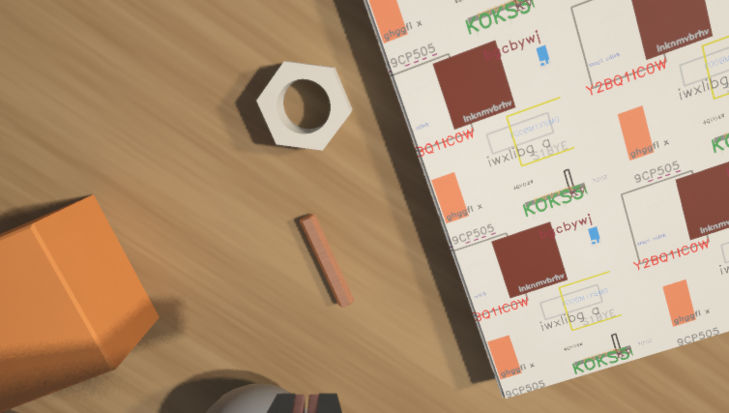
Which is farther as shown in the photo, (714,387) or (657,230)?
(714,387)

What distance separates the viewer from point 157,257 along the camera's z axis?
0.680 feet

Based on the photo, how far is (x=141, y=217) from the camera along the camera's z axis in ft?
0.668

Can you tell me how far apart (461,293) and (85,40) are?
15.5cm

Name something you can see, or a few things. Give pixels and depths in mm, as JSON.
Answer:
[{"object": "block", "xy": [42, 309], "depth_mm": 171}, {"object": "nut", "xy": [279, 117], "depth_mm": 182}, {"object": "book", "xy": [588, 157], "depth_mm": 182}]

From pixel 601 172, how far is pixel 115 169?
162 millimetres

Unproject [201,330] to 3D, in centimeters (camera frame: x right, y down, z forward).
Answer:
(-6.1, 4.6, 21.4)

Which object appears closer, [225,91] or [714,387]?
[225,91]

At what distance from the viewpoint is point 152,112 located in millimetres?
195

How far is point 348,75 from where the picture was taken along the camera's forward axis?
19.1 centimetres

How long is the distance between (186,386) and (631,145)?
0.589 feet

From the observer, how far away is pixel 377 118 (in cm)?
19.4

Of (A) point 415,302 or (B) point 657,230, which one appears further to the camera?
(A) point 415,302

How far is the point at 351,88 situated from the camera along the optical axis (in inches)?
7.54

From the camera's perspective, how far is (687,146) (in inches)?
7.12

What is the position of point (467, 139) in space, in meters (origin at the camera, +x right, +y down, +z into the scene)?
(0.032, -0.021, 0.181)

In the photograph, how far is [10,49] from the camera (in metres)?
0.190

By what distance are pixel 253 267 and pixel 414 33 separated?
3.86 inches
